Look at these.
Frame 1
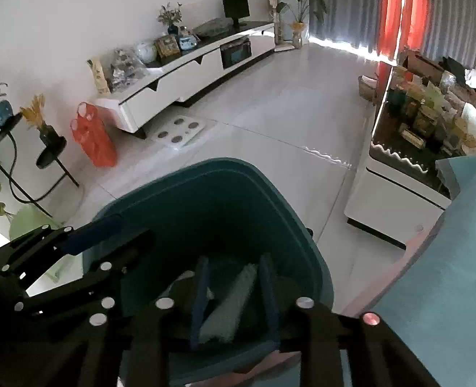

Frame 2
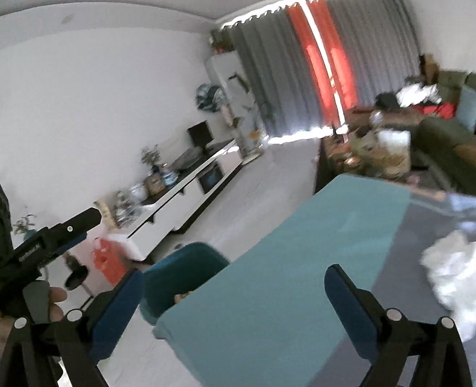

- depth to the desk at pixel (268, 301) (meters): 0.25
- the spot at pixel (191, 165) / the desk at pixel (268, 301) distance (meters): 2.43
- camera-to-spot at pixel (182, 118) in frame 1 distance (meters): 1.57
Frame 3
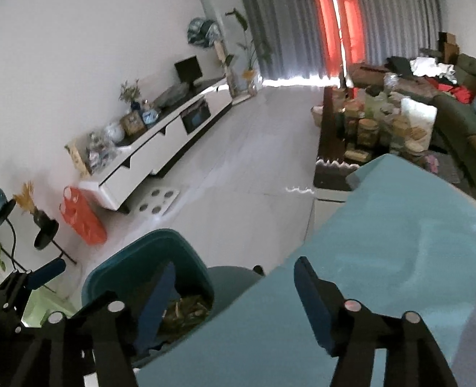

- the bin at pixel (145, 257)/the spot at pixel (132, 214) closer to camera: bin at pixel (145, 257)
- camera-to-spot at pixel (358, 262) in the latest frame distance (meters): 0.18
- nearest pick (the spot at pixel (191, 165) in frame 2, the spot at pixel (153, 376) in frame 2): spot at pixel (153, 376) in frame 2
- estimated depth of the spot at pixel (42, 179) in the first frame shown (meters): 1.11
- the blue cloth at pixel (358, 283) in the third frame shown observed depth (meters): 0.17
